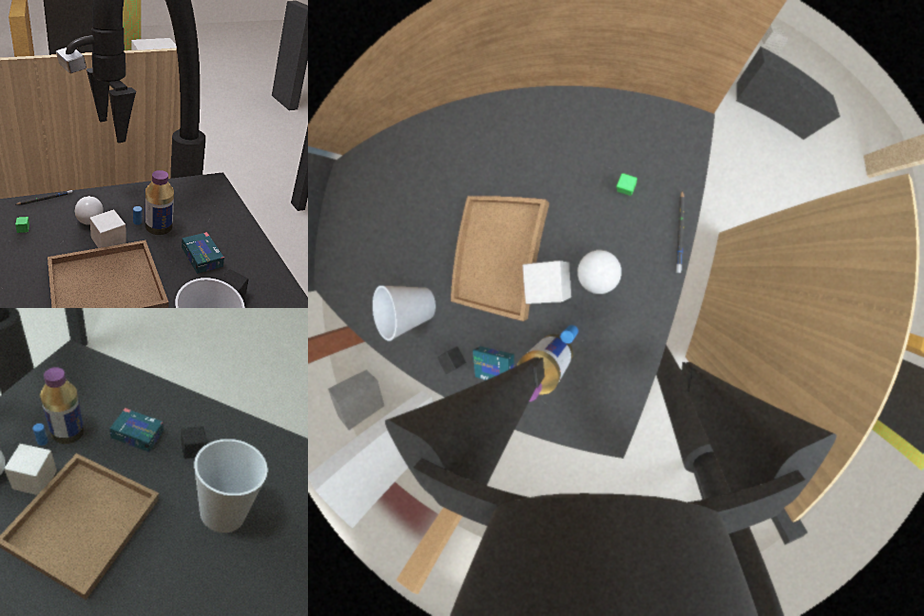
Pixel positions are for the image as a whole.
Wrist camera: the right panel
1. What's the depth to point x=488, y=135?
10.7 inches
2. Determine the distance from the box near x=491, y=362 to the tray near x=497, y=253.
6.8 inches
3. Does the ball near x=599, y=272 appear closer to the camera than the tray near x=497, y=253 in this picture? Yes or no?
yes
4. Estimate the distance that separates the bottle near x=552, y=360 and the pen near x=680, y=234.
9.3 inches
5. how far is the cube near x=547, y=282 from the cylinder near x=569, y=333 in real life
2.9 inches
